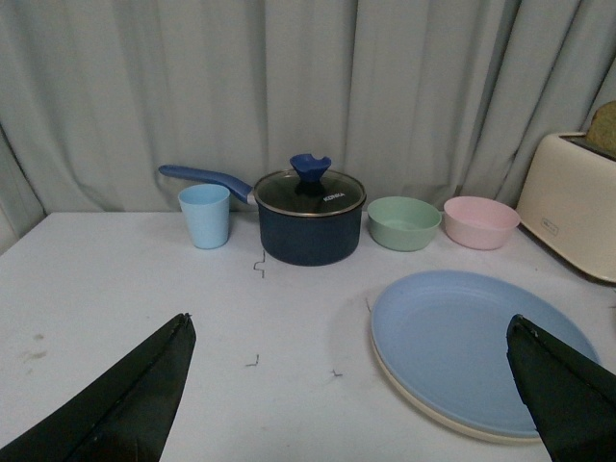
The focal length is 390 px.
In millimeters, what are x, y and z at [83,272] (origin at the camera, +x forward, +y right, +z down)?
(550, -324, 52)

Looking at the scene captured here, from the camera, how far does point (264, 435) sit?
1.116 ft

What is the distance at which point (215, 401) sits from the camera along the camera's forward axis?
0.370 m

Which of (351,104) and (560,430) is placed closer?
(560,430)

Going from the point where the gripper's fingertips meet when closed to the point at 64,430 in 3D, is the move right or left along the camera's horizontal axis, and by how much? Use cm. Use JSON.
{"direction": "left", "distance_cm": 4.9}

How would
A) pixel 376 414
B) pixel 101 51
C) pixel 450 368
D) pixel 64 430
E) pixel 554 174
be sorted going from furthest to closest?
1. pixel 554 174
2. pixel 101 51
3. pixel 450 368
4. pixel 376 414
5. pixel 64 430

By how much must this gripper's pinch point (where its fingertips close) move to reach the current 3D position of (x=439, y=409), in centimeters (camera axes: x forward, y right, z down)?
(22.9, 10.5, 12.9)

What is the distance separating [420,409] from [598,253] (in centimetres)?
36.4

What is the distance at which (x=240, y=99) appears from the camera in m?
0.576

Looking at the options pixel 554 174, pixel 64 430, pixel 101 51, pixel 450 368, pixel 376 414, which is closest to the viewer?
pixel 64 430

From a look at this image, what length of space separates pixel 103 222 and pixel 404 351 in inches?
22.04

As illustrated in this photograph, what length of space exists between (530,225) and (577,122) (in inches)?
7.16

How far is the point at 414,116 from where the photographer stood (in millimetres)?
603

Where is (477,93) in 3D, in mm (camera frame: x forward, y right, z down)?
(581, 259, -217)

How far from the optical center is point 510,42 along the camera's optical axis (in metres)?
0.559

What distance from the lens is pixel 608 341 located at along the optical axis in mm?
440

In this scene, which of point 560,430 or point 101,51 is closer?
point 560,430

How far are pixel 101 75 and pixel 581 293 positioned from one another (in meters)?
0.734

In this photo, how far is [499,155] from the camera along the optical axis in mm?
652

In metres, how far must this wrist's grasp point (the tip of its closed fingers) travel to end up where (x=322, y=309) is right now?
0.391

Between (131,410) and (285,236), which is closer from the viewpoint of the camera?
(131,410)

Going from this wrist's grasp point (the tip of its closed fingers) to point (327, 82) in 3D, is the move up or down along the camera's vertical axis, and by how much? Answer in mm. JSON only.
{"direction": "up", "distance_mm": 246}

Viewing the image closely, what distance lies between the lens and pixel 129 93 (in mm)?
556

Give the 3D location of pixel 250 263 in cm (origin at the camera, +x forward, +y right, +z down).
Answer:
(57.8, -8.6, 4.0)

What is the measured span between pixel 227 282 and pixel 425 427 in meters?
0.309

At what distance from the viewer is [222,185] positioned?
61.3 centimetres

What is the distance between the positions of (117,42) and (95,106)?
10.1 centimetres
